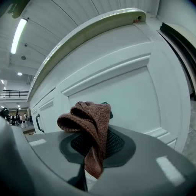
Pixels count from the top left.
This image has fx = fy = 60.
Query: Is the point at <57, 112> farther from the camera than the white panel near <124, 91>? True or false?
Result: True.
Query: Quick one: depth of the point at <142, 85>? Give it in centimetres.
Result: It's 8.6 cm away.
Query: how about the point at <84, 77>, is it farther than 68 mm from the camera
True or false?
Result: True.
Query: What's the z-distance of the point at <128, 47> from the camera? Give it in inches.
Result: 3.3 in.
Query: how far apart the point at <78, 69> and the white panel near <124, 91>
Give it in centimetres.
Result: My estimate is 12.4 cm.
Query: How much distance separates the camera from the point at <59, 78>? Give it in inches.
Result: Depth: 6.8 in.
